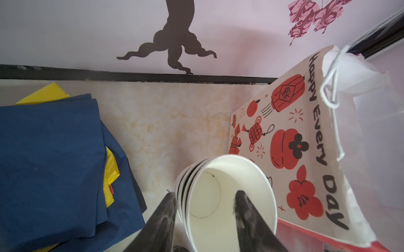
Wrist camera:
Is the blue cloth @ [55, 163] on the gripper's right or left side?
Left
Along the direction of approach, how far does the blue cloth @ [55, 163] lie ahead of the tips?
Around 115 millimeters
